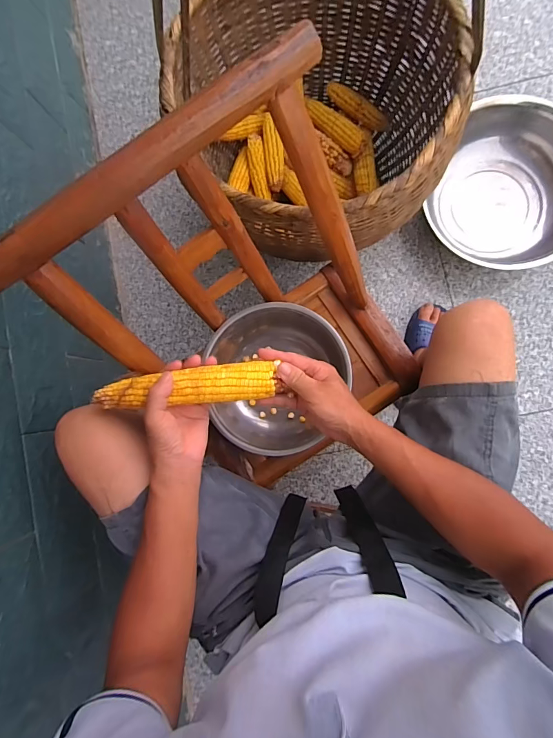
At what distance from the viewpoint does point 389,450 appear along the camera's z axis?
446mm

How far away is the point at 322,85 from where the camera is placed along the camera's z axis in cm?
92.1

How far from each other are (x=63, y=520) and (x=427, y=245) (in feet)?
3.158

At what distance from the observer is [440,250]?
95.6cm

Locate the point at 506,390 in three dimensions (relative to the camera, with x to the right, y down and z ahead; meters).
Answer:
(0.266, 0.025, 0.447)

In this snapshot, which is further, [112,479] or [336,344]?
[336,344]

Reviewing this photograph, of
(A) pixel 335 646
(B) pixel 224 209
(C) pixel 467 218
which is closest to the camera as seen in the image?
(A) pixel 335 646

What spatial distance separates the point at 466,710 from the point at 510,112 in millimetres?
1052

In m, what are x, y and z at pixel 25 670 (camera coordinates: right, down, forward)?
(-0.321, 0.386, 0.497)

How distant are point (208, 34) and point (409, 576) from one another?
0.995 meters

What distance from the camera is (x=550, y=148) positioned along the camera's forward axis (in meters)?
0.840

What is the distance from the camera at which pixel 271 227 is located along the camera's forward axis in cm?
64.2

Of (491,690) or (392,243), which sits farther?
(392,243)

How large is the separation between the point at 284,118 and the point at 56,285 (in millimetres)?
285

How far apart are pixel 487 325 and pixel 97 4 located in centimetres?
142.1

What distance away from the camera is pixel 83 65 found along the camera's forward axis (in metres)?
1.112

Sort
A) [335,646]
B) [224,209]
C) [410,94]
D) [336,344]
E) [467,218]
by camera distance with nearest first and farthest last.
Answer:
[335,646]
[224,209]
[336,344]
[410,94]
[467,218]

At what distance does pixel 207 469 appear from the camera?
58.9 cm

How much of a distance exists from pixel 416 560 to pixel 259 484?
267 mm

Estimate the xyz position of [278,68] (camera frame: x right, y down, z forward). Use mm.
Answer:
(2, -274, 354)

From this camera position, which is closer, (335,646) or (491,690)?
(491,690)

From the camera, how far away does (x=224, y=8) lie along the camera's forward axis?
0.740 metres

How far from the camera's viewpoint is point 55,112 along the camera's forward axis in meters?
0.907
